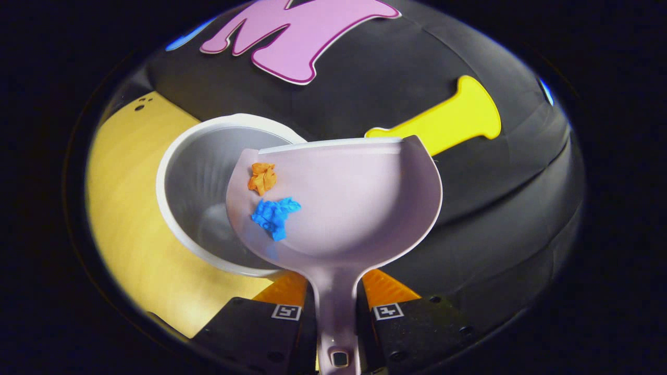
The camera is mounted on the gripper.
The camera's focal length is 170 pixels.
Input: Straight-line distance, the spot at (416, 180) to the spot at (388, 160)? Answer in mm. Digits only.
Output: 40
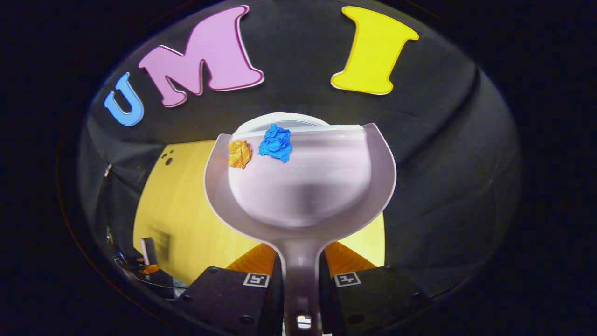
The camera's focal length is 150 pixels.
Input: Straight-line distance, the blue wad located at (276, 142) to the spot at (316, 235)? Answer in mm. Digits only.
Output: 120
